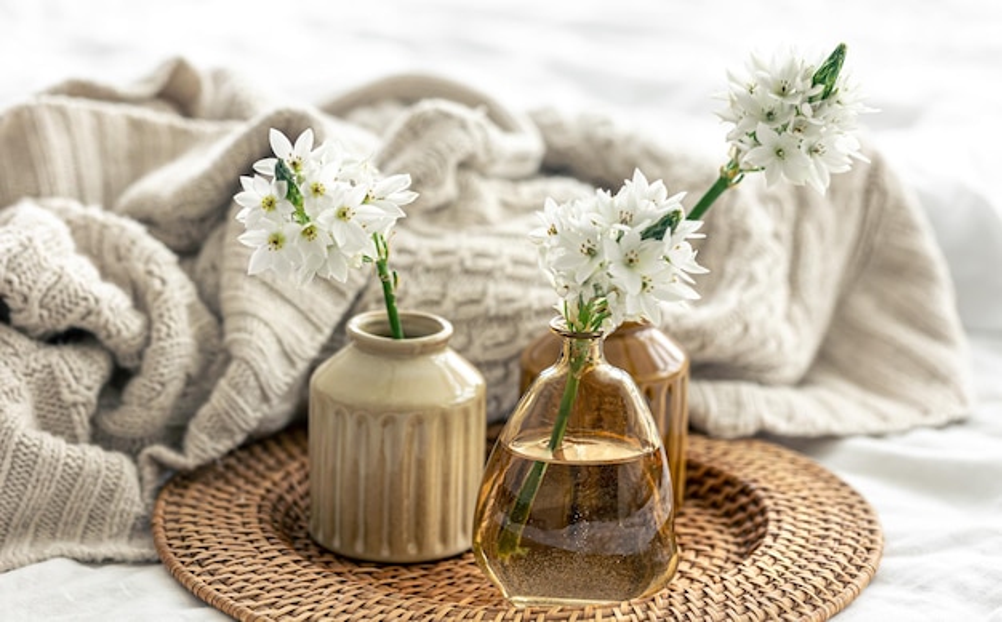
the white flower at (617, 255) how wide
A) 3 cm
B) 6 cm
B
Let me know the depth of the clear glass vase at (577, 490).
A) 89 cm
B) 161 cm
A
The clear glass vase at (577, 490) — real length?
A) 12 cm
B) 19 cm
A
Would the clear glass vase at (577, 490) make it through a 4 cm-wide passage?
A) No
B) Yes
A
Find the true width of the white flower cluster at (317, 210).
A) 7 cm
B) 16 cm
A
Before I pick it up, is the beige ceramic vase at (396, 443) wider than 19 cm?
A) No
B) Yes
A
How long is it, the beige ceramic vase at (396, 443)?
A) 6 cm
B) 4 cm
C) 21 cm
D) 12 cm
D
